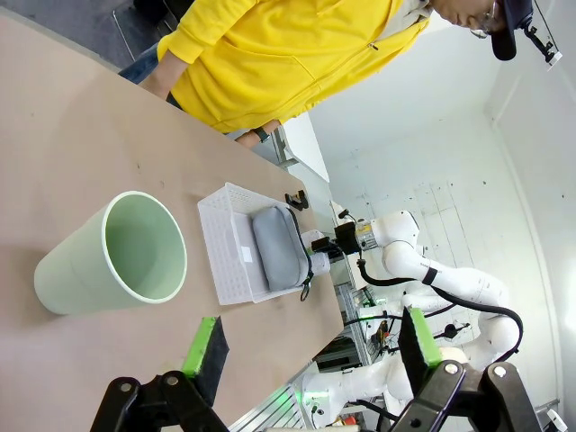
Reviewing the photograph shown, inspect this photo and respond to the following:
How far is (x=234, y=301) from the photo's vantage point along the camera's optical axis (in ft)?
1.766

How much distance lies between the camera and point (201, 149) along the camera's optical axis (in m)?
0.648

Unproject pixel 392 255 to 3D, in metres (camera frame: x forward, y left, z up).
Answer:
(0.870, -0.290, -0.095)

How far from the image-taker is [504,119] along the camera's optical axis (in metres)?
2.841

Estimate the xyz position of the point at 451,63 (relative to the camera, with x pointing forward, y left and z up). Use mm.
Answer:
(2374, -1427, 1378)

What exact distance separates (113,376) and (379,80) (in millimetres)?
2784

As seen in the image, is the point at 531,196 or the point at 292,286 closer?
the point at 292,286

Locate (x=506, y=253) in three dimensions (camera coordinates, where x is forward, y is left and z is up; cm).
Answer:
(298.4, -236.9, -35.1)

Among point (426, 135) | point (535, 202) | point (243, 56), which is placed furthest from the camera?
point (426, 135)

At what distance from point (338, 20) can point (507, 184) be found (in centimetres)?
341.0

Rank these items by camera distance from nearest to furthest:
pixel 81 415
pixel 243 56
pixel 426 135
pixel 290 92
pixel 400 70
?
pixel 81 415 → pixel 243 56 → pixel 290 92 → pixel 400 70 → pixel 426 135

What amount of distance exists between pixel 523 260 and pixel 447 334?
62.50 inches

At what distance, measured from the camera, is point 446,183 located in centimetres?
332.9

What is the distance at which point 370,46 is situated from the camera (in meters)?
0.651

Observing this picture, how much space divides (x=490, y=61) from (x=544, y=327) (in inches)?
111.43

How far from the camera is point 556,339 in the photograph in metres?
2.579

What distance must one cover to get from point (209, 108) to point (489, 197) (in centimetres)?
339.8

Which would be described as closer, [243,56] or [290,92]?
[243,56]

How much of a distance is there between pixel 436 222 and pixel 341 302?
1.825 m

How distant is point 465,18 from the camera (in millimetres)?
537

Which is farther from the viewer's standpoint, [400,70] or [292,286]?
[400,70]

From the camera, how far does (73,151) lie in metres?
0.352

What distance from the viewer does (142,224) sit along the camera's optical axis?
271 millimetres
